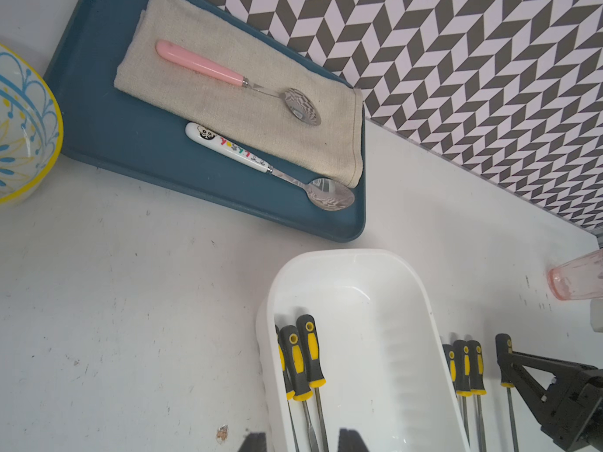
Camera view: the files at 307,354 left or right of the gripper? Confirmed: right.
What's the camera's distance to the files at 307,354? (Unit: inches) Its depth is about 10.6 in.
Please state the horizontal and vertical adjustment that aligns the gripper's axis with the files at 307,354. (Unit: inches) The gripper should go 0.9 in right and 4.0 in down.
